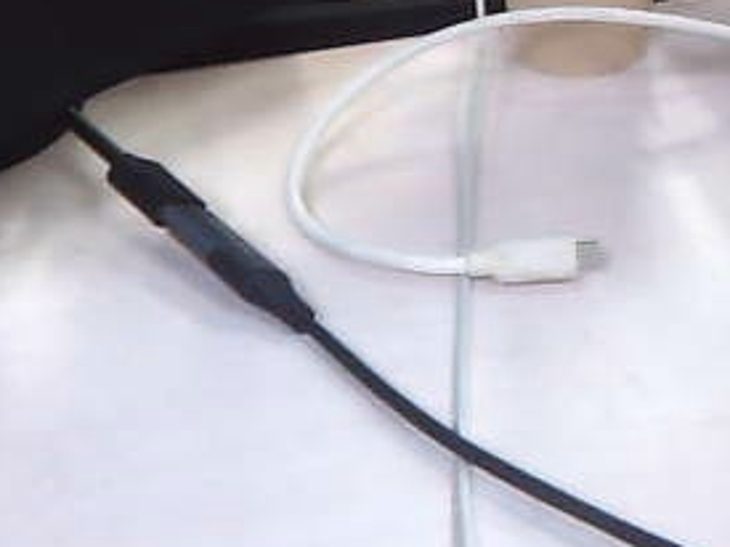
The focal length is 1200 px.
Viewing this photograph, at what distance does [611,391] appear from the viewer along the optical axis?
12.47 inches

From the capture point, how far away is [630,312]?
0.34 m

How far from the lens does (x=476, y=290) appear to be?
354 millimetres

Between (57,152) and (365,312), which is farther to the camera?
(57,152)

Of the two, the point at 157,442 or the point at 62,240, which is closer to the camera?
the point at 157,442

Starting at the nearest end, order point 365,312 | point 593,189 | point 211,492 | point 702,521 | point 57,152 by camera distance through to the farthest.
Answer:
point 702,521 → point 211,492 → point 365,312 → point 593,189 → point 57,152

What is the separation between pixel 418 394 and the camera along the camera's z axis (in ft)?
1.06

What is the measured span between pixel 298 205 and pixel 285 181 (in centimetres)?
2.0

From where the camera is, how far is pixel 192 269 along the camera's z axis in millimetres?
376

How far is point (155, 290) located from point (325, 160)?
0.271 ft

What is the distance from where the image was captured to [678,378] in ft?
1.04

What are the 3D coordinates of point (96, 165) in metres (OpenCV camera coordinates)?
(-0.094, -0.038, 0.430)

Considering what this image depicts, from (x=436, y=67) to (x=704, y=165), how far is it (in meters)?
0.12

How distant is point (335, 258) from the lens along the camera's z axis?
0.37 meters

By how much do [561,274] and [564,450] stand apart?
6.4 cm

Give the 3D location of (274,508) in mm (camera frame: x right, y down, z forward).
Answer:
(-21, 56, 298)

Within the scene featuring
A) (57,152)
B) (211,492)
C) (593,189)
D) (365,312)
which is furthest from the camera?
(57,152)

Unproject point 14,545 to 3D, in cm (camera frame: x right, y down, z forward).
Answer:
(-8.2, 6.3, 29.8)

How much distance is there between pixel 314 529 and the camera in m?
0.29

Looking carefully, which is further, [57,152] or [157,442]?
[57,152]

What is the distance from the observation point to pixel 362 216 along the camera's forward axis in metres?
0.39

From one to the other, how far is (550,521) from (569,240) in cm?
9.5

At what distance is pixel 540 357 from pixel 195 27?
0.16 m
